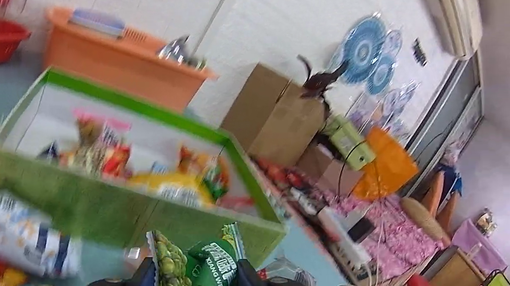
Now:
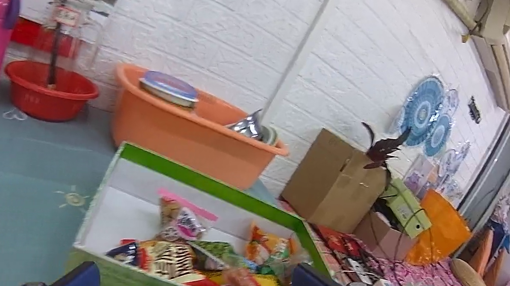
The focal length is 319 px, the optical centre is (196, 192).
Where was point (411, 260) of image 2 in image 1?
[358, 195]
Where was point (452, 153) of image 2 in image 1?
[396, 93]
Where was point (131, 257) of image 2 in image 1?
[50, 159]
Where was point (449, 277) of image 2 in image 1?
[399, 214]
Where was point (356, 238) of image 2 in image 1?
[299, 170]
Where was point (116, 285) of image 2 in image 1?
[34, 184]
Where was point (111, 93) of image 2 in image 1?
[43, 36]
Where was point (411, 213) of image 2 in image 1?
[353, 145]
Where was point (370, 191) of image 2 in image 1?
[310, 123]
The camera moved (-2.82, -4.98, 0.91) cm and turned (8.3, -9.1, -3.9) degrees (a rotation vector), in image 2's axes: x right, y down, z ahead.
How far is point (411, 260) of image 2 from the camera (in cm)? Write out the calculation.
In image 1: (358, 195)
Lens distortion: too large to triangulate
Estimated depth: about 107.0 cm
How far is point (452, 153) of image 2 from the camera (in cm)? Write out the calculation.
In image 1: (396, 93)
Lens distortion: too large to triangulate
Estimated depth: about 121.7 cm
